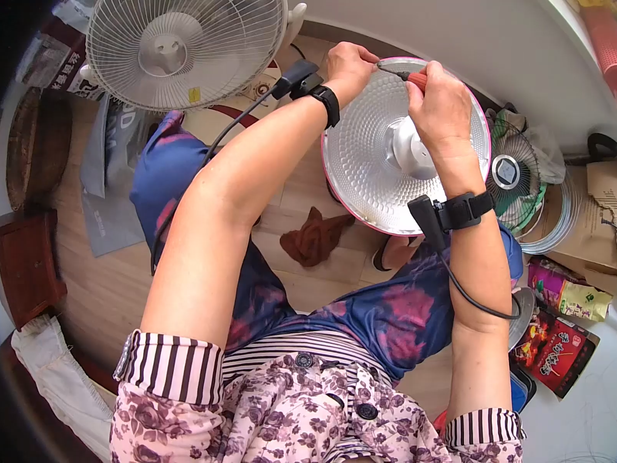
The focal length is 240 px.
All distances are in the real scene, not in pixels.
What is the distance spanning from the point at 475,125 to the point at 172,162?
20.37 inches

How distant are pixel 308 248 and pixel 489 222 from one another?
519 millimetres

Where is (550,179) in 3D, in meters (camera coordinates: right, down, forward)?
(0.742, -0.167, 0.433)

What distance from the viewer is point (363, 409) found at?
20.3 centimetres

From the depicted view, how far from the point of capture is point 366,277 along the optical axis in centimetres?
74.9

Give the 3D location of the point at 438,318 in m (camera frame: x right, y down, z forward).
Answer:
(0.189, 0.132, 0.299)

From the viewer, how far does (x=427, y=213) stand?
10.05 inches

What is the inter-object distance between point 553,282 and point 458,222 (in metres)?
1.048

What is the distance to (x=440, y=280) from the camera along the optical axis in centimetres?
31.6

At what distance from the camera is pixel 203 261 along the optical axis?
0.506 ft

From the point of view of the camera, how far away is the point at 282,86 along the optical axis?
241 millimetres

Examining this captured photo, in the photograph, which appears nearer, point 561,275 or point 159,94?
point 159,94

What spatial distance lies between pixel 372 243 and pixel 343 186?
0.362 meters

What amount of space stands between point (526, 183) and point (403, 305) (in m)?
0.614

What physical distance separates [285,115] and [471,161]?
0.684ft

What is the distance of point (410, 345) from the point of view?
33.5cm

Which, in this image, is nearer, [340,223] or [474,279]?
[474,279]

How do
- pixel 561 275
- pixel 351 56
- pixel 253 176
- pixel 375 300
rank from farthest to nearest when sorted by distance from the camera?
pixel 561 275 > pixel 375 300 > pixel 351 56 > pixel 253 176

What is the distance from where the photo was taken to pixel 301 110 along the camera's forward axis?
0.238 m

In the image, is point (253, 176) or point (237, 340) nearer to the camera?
point (253, 176)

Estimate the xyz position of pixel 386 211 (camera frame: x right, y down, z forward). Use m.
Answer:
(0.151, -0.039, 0.445)

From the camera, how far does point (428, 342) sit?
311mm

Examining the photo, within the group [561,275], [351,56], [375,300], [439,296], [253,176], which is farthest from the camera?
[561,275]
